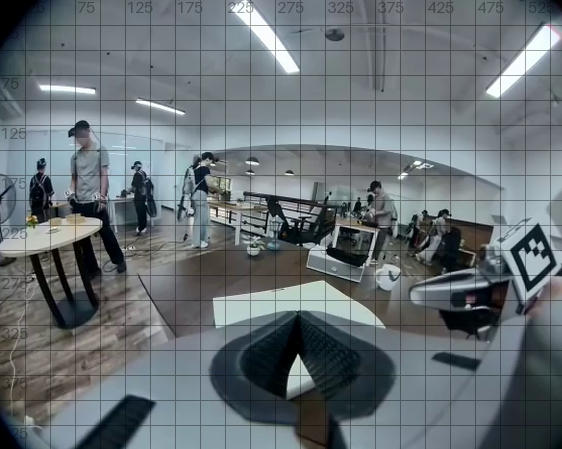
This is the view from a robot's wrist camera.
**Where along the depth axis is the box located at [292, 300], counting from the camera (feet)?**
1.2 feet

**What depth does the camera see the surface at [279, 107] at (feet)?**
9.9 feet

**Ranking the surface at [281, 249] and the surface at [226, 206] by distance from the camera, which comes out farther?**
the surface at [226, 206]

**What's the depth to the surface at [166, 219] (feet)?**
13.8 feet

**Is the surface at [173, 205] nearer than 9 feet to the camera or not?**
no

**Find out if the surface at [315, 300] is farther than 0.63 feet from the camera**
yes

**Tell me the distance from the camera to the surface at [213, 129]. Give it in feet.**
13.5 feet

